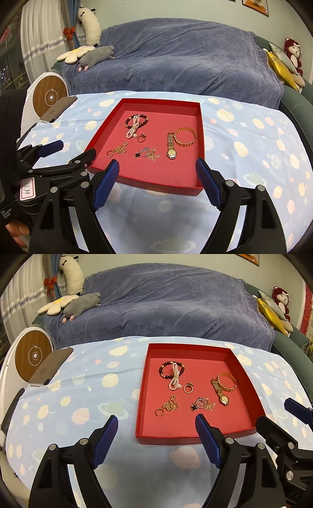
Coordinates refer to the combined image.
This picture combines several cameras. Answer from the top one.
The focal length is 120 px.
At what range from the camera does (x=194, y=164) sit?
0.239 m

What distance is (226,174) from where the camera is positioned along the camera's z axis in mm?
210

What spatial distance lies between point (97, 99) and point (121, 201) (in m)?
0.439

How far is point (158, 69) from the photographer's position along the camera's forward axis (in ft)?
2.678

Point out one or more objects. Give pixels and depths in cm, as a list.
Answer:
- watch [171, 148]: 27.0 cm

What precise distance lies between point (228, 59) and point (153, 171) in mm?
1200

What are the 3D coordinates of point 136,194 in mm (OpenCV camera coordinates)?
(-37, 128, 199)

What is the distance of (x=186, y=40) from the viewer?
37.76 inches

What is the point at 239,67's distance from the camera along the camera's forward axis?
754mm

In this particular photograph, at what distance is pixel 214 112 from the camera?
0.364 meters

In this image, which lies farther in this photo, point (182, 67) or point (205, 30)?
point (205, 30)

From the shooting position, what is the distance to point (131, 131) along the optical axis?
12.10 inches

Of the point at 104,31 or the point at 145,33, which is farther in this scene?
the point at 104,31

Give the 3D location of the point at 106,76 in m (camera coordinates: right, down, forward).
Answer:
(-0.437, -0.434, 0.909)

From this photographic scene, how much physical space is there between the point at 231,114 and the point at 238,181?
0.240 m

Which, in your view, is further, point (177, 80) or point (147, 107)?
point (177, 80)

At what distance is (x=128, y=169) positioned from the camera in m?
0.242

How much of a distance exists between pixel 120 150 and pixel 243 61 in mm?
1296
